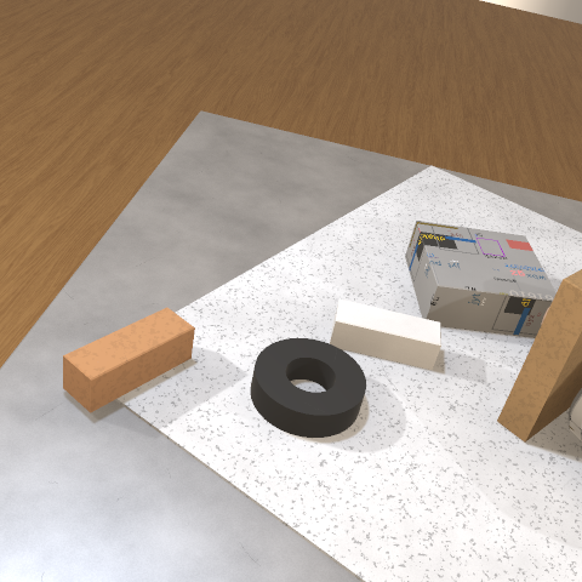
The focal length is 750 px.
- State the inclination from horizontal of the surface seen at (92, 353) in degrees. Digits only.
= 0
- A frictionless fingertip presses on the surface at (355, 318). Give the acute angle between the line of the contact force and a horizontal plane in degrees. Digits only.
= 89
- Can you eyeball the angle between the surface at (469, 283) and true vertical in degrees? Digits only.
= 89
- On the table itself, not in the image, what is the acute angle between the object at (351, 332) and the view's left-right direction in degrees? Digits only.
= 9
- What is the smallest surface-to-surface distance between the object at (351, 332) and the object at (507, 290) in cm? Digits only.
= 2.6
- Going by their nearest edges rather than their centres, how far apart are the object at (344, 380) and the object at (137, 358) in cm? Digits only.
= 4.3
